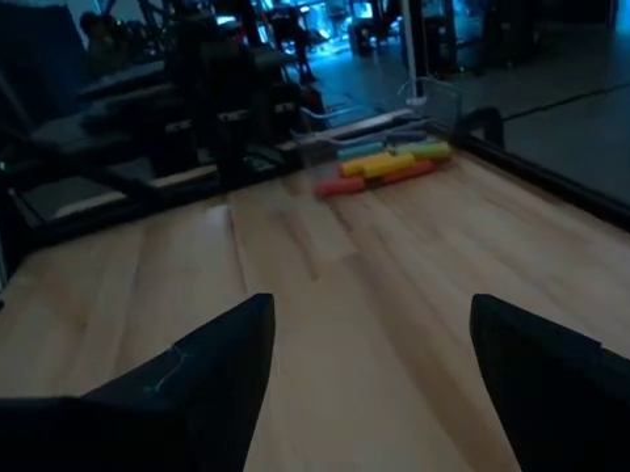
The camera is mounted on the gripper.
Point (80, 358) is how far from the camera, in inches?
17.6 in
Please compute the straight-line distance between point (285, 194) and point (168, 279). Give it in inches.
9.2 in
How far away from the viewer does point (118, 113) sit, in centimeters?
101.9 cm
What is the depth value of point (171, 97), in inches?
38.8 in
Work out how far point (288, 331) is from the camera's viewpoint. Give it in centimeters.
41.1 cm
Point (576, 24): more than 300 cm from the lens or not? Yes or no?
Yes
